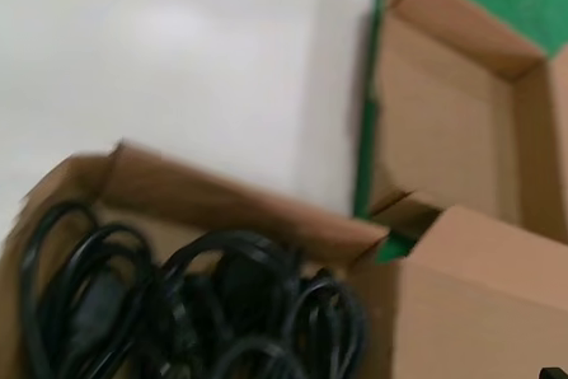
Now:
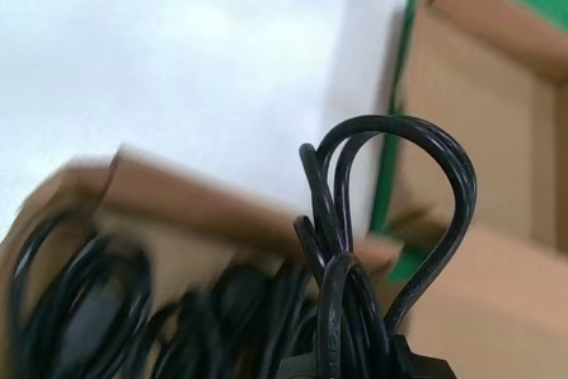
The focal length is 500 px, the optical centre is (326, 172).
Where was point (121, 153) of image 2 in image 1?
[123, 143]
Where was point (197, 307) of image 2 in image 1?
[199, 290]
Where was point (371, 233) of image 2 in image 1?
[356, 218]
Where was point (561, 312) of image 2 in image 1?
[533, 282]
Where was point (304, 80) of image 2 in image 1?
[282, 79]
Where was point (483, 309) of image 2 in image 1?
[465, 282]
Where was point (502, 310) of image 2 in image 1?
[482, 283]
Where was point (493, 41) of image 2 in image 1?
[453, 41]
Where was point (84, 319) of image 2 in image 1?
[92, 307]
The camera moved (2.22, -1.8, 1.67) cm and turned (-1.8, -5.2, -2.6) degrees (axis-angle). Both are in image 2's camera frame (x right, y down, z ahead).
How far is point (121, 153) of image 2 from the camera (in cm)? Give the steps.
Same point in image 1: (123, 143)
Lens distortion: small
Without the rotation = (123, 143) rotated by (1.8, 5.2, 2.6) degrees = (175, 120)
Parallax in x = 175 − 121 = 54 px
Pixels from centre = 175 − 326 = -151 px
Depth = (focal length × move right − pixels from centre × move ahead) / parallax = (500 × 2.22 − (-151) × 1.67) / 54 = (1110 − (-252.17)) / 54 = 1362.17 / 54 = 25.2 cm
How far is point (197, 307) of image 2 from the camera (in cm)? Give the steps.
Same point in image 1: (199, 290)
Lens distortion: small
Without the rotation = (199, 290) rotated by (1.8, 5.2, 2.6) degrees = (242, 267)
Parallax in x = 242 − 197 = 45 px
Pixels from centre = 242 − 326 = -84 px
Depth = (focal length × move right − pixels from centre × move ahead) / parallax = (500 × 2.22 − (-84) × 1.67) / 45 = (1110 − (-140.28)) / 45 = 1250.28 / 45 = 27.8 cm
